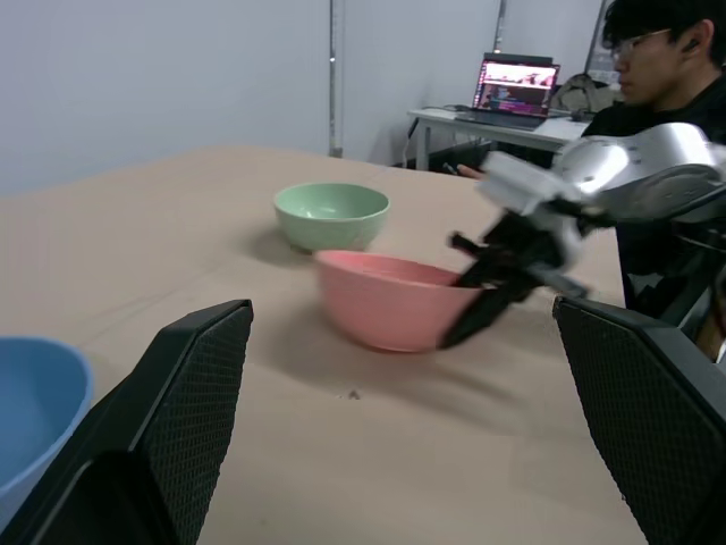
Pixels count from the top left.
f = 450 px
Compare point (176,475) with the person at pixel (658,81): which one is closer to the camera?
point (176,475)

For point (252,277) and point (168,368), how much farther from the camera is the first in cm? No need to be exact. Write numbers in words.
thirty-seven centimetres

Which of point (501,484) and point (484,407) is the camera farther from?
point (484,407)

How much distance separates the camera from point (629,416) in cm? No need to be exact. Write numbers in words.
seven centimetres

